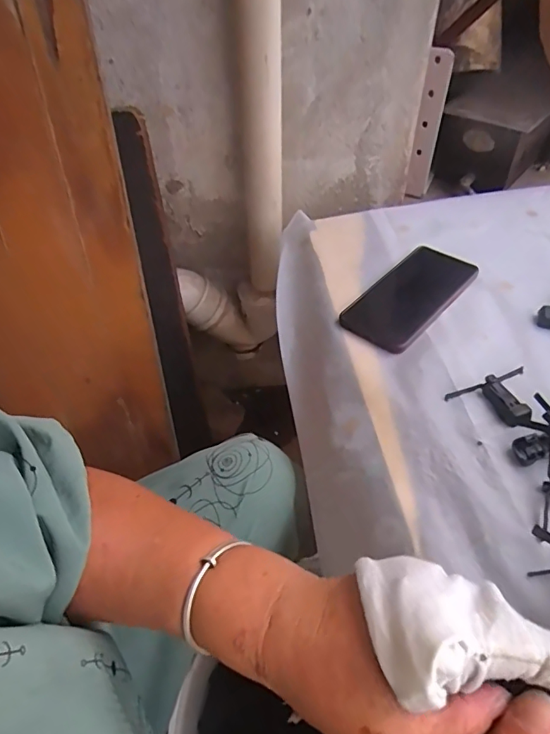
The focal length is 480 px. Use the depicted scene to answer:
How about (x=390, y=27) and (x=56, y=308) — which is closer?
(x=390, y=27)

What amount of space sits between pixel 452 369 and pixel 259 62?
38.6cm

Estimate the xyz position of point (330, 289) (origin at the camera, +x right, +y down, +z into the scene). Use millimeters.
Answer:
(63, -87, 538)

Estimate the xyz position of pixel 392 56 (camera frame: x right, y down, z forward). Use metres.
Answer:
(0.136, -0.361, 0.558)

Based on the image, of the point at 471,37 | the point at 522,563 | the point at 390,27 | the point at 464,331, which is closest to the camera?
the point at 522,563

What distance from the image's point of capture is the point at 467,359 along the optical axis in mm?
449

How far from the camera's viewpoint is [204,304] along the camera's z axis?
0.751 meters

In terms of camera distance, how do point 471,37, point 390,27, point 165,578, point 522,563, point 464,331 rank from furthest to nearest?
point 471,37, point 390,27, point 464,331, point 522,563, point 165,578

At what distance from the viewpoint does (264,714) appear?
518mm

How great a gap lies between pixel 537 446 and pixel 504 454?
2.5 cm

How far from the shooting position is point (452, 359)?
1.473 feet

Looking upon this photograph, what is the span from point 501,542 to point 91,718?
0.890 feet

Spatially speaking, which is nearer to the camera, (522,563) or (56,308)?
(522,563)

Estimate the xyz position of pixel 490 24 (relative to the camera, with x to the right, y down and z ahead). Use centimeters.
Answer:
(27.7, -43.8, 61.5)

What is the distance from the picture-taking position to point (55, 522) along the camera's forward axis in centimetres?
24.8

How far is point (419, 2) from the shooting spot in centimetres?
51.7

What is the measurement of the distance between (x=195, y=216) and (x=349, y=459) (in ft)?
1.516

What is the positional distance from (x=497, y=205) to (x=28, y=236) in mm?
618

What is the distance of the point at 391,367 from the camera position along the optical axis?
0.453 meters

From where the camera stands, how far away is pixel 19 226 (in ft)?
2.019

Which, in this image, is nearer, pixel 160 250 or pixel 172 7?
pixel 172 7

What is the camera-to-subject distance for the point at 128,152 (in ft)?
1.900

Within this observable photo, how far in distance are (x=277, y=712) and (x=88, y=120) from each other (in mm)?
671
